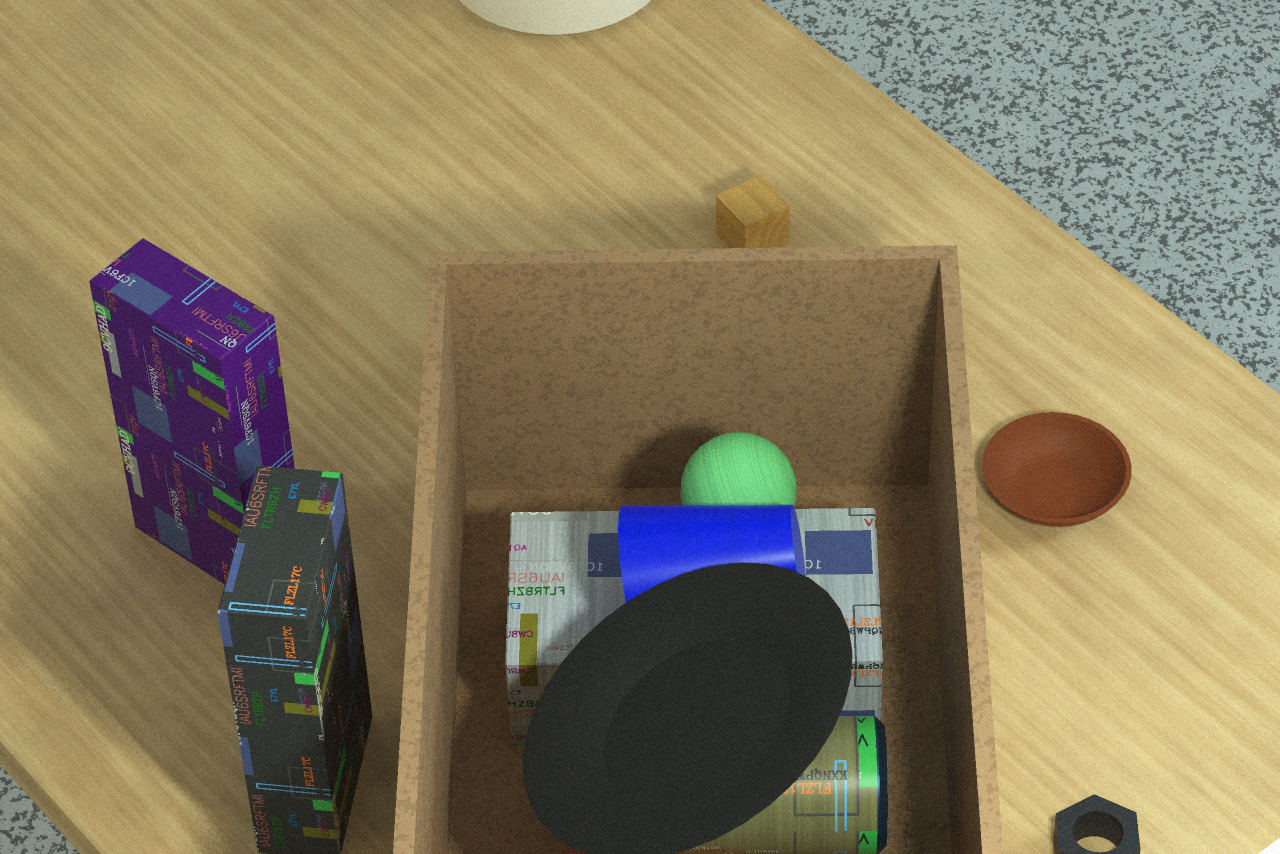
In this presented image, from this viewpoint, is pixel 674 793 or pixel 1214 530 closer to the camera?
pixel 674 793

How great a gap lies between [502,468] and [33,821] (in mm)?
793

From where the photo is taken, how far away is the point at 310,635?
5.471 ft

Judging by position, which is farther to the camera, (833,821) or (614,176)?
(614,176)

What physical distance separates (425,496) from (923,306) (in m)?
0.286

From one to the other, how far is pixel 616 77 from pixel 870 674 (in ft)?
1.692

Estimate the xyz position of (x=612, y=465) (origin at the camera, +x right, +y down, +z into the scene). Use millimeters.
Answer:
(-14, 20, 1930)

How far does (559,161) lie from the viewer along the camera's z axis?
2.118 metres

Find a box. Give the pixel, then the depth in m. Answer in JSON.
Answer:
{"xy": [296, 660], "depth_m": 1.677}

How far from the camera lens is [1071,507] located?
6.319ft

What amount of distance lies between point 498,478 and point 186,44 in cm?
40.9

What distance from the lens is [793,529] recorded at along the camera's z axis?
174.9cm

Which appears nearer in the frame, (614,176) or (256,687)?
(256,687)

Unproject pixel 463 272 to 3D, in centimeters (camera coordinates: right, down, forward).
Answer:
(-8.7, -7.6, 182.6)

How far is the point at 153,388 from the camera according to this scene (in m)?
1.826

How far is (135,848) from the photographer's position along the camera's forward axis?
1796 mm

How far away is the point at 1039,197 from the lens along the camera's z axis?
117.97 inches

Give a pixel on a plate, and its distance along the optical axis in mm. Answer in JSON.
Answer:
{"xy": [687, 710], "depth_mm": 1687}

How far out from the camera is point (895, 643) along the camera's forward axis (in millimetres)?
1868
